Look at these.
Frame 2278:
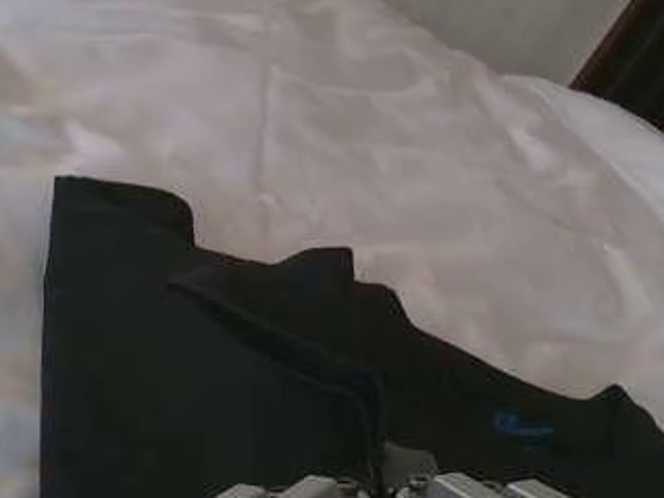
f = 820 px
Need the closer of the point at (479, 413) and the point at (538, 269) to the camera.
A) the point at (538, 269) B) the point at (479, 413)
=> B
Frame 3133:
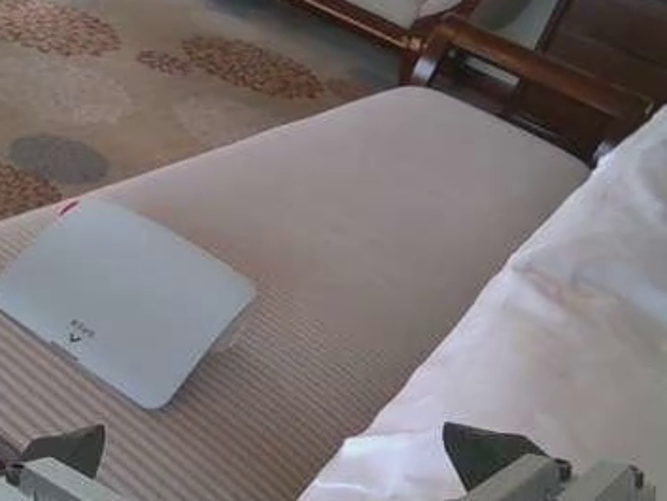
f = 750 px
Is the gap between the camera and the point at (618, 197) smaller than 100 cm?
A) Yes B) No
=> A
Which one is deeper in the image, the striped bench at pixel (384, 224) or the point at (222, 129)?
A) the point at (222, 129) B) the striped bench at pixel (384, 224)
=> A
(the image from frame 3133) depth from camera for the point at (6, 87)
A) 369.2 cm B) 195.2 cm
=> B
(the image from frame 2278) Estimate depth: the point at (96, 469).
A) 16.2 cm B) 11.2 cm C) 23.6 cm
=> C
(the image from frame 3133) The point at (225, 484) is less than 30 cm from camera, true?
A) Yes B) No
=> B
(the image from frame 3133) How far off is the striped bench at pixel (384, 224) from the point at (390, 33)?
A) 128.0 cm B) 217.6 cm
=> B
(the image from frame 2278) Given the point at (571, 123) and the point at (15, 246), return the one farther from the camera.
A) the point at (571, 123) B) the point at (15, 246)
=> A
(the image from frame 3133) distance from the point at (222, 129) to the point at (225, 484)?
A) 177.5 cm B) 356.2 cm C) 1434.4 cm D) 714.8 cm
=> A
